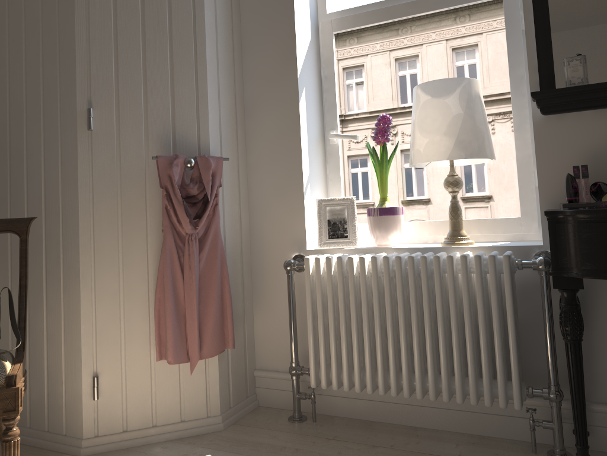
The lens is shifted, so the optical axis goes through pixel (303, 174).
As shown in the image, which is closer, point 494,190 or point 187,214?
point 187,214

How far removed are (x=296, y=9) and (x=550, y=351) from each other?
5.66 ft

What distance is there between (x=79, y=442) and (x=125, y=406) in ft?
0.63

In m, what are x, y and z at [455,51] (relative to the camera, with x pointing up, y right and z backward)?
(0.54, 0.67, -2.31)

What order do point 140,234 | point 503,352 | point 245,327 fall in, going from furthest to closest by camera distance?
point 245,327
point 140,234
point 503,352

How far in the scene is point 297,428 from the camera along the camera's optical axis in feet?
6.84

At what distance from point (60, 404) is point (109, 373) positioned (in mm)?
231

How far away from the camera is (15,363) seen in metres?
1.57

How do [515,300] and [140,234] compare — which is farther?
[140,234]

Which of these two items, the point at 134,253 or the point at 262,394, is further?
the point at 262,394

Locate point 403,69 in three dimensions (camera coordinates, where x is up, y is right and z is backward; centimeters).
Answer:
(48, 46, -241)

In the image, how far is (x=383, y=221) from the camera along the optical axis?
2.19m

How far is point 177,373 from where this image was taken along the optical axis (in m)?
2.09

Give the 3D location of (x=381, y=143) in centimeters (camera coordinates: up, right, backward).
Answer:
(14, 34, -228)

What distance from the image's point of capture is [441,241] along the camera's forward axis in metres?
2.12

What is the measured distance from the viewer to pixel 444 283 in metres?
1.93

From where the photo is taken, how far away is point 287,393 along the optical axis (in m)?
2.30

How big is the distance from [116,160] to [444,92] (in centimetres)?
132

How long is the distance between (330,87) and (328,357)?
4.08 ft

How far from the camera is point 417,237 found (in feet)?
7.74

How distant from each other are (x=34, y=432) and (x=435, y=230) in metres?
1.83

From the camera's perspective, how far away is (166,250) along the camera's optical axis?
2.04 metres

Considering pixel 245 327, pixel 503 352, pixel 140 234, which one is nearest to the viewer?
pixel 503 352
